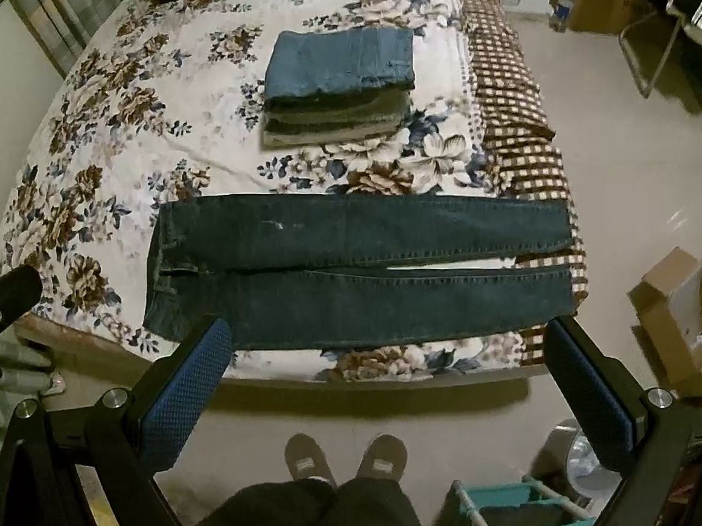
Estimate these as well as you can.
Of the pair the cardboard box at <683, 303> and the jeans at <294, 270>, the one farther out is the cardboard box.
Edge to edge, the jeans at <294, 270> spans 0.310 metres.
